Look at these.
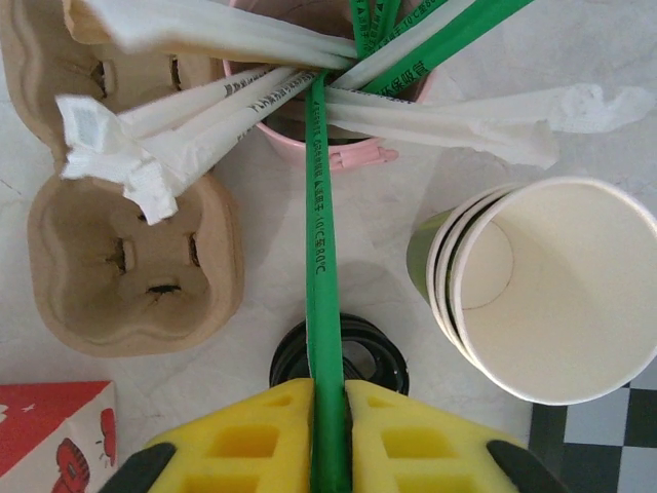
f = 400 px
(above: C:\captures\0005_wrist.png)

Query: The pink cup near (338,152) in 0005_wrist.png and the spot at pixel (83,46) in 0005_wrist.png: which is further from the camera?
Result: the spot at pixel (83,46) in 0005_wrist.png
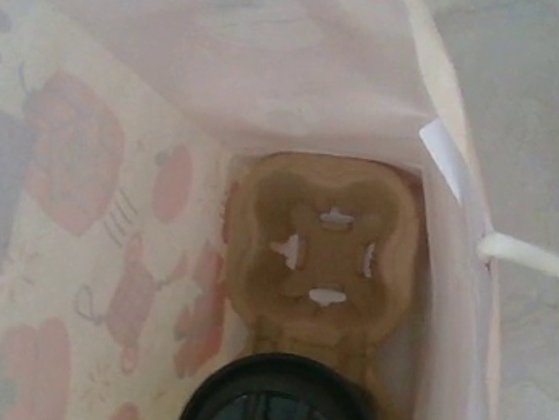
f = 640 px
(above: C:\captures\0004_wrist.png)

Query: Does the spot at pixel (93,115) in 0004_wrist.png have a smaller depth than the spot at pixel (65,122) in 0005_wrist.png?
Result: nope
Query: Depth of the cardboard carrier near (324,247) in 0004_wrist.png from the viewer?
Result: approx. 38.2 cm
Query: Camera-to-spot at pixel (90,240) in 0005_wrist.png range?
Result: approx. 23.0 cm
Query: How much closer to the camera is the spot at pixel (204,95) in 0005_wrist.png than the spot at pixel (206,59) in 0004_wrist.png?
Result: 10.1 cm
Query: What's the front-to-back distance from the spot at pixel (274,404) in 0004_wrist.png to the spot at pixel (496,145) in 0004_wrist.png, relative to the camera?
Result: approx. 12.2 cm
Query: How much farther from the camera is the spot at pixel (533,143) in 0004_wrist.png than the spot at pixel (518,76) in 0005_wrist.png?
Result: 8.6 cm
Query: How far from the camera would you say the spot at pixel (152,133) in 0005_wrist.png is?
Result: approx. 10.9 cm
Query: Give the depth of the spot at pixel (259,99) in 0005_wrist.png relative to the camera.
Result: approx. 15.5 cm
